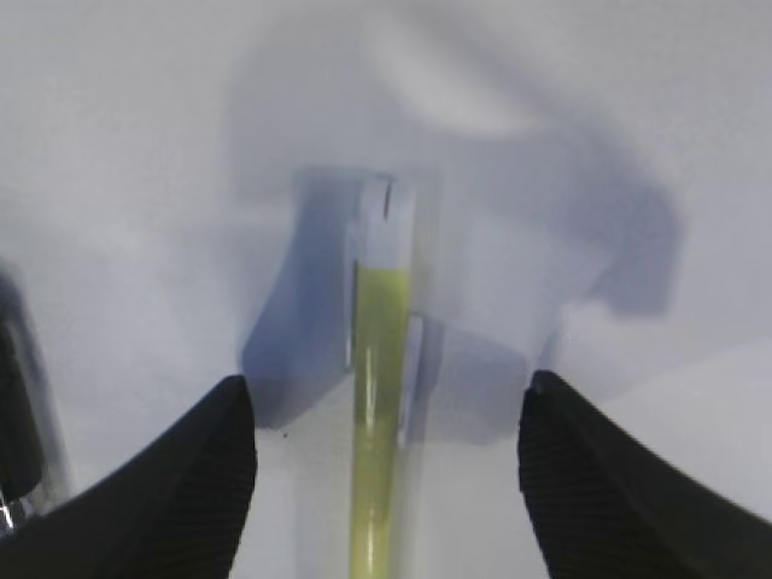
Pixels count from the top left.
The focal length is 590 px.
Gripper needs to face the yellow pen at (387, 204). What's the shift across and up/down?
Options: 1 millimetre right / 43 millimetres up | 1 millimetre right / 43 millimetres down
Answer: 1 millimetre right / 43 millimetres up
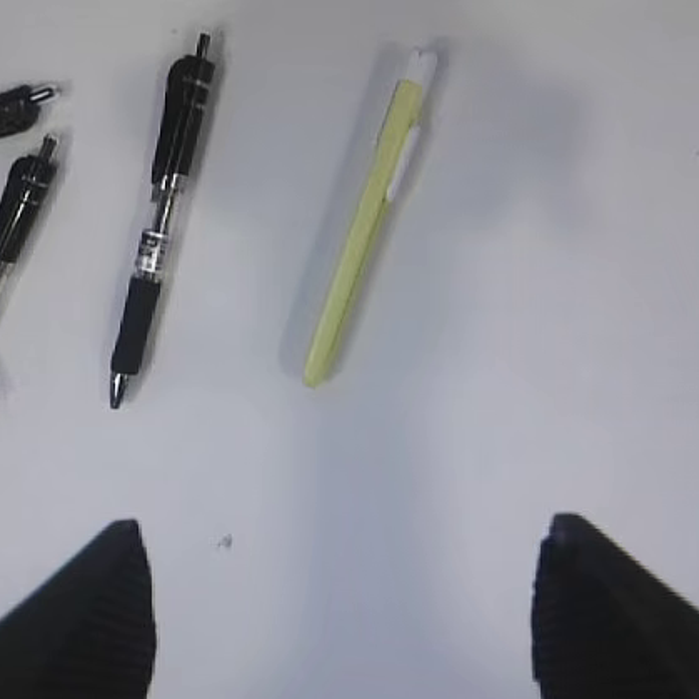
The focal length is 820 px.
Gripper needs to face the yellow pen at (399, 134). What's the shift across and up/down?
Options: 26 millimetres left / 29 millimetres down | 26 millimetres left / 29 millimetres up | 26 millimetres right / 29 millimetres up | 26 millimetres right / 29 millimetres down
Answer: 26 millimetres right / 29 millimetres up
